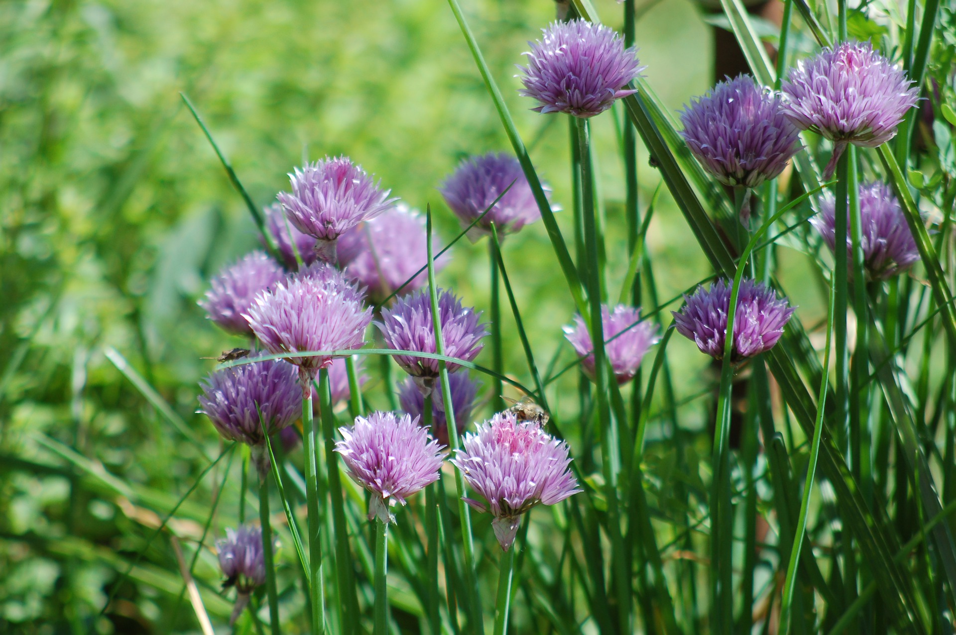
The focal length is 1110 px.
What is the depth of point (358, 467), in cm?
24.9
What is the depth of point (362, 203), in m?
0.277
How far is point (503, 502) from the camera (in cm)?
24.8
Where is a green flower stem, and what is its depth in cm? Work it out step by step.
Position in the image: (603, 382)
Edge pixels: (580, 118), (626, 630)
Apparent size = √((626 - 580)² + (630 - 118)²) = 514 px
Physical size ≈ 13.5 cm
Depth = focal length · physical size / apparent size = 1110 · 13.5 / 514 = 29.2 cm
